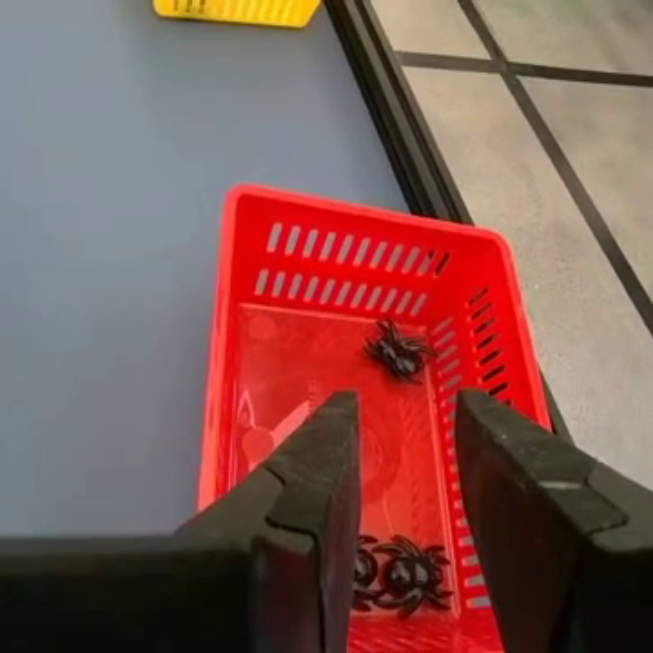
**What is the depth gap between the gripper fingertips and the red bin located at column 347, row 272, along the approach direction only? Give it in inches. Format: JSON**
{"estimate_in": 5.4}

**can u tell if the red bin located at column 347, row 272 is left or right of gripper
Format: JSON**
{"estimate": "left"}

